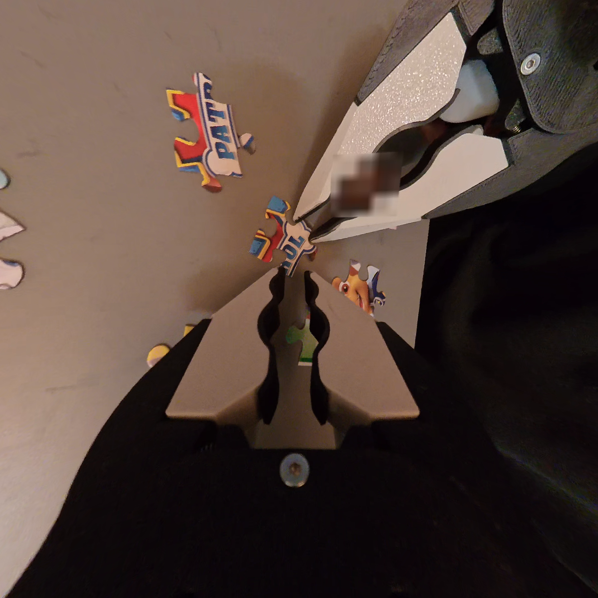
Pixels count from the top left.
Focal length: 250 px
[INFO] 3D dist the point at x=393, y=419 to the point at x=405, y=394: 0.01 m
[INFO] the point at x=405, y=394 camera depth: 0.07 m
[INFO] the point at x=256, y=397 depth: 0.07 m
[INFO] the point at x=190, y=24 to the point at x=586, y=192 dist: 0.34 m
